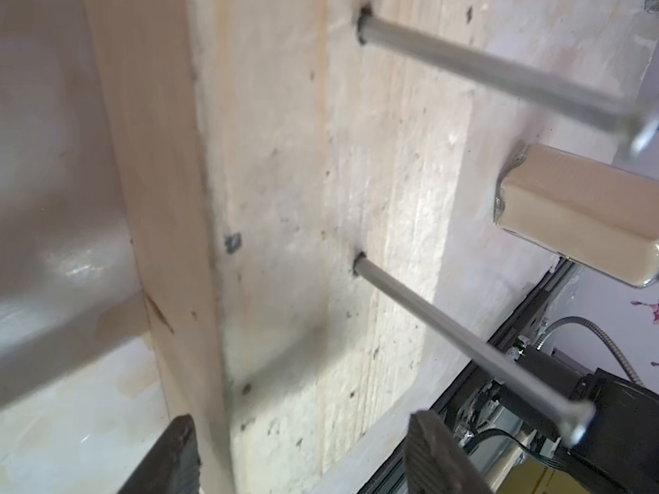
Query: What 3D move, in the hand's own frame, puts the fingertips on the wooden block in inches? Return JSON. Count right and up and forward as positive.
Result: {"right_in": 0.0, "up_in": 2.6, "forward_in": 0.1}
